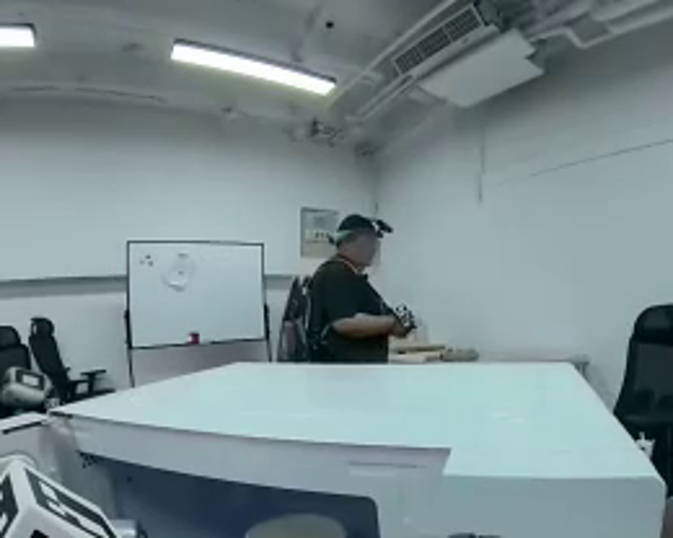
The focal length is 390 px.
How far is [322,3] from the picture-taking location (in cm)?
297.4

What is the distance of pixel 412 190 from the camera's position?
4108 millimetres

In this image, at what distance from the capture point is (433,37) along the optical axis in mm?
2610

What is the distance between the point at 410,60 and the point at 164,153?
96.40 inches

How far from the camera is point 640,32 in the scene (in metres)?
1.956

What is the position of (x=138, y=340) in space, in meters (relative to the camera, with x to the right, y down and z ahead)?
(-1.706, 0.538, 3.409)

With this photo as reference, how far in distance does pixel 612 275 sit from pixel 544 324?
2.072 ft

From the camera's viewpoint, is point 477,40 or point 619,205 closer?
point 619,205

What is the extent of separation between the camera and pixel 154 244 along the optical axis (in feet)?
11.649

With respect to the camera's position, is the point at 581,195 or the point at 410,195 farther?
the point at 410,195

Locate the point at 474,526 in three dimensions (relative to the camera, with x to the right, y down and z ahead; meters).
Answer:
(0.051, 0.106, 0.131)

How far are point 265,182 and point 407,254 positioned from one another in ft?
5.473

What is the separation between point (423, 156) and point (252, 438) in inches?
160.73

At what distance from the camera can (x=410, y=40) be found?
2785 mm

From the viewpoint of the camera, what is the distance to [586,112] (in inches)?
91.68

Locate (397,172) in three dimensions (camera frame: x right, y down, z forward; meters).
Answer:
(0.634, -1.087, 4.415)

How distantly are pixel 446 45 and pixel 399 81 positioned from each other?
79.8 cm

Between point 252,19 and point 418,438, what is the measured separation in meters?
3.658

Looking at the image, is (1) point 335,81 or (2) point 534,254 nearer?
(2) point 534,254

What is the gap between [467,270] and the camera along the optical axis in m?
3.280

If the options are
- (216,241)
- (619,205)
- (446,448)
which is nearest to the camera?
(446,448)

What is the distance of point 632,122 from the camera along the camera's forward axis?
1.997 meters

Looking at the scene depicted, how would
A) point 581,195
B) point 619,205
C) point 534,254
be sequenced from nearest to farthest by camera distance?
1. point 619,205
2. point 581,195
3. point 534,254
